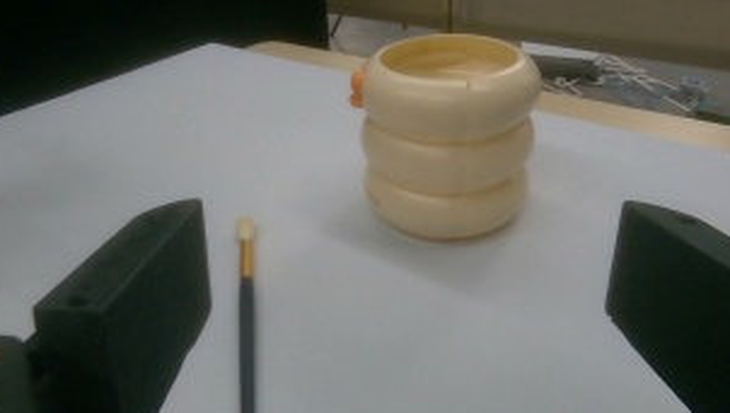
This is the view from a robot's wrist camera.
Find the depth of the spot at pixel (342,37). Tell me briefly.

Maybe 2752 millimetres.

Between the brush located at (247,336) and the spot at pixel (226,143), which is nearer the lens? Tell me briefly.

Pretty sure it's the brush located at (247,336).

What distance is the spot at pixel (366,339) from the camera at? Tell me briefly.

The camera is 259 millimetres from the spot at pixel (366,339).

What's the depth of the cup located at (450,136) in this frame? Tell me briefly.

That's 269 millimetres.

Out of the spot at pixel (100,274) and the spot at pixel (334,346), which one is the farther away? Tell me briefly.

The spot at pixel (334,346) is further.

